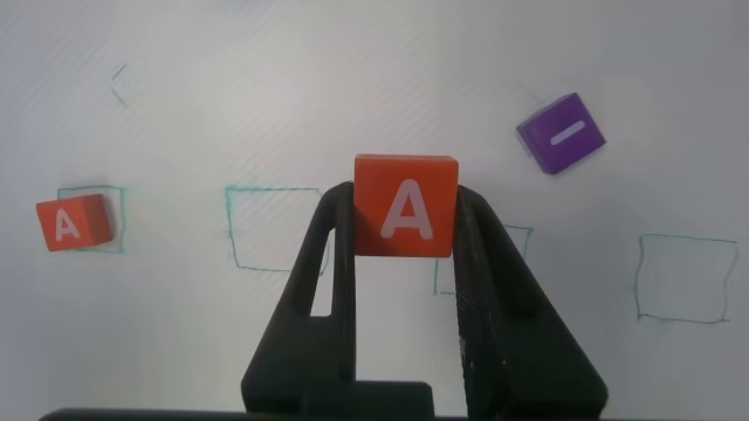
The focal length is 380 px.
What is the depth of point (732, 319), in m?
0.208
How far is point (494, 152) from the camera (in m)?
0.204
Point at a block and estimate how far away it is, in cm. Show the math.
Pixel: (405, 205)
Endpoints: (354, 204), (455, 207)
Apparent span = √((455 - 354)² + (207 - 204)²) = 101 px
Real span ≈ 3.0 cm
Depth = focal length × real span / apparent span = 380 × 3.0 / 101 = 11.3 cm
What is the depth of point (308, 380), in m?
0.068
